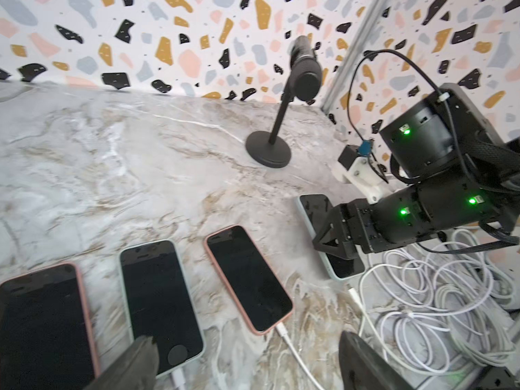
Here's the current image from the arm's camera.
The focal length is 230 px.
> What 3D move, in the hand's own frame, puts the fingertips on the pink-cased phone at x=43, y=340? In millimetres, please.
Left 198 millimetres / down 115 millimetres / forward 86 millimetres
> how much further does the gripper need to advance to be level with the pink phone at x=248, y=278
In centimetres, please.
Roughly 19.2 centimetres
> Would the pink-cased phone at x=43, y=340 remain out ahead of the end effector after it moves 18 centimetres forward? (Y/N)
N
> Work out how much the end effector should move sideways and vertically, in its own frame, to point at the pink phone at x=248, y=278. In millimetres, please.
Right 2 millimetres / down 135 millimetres
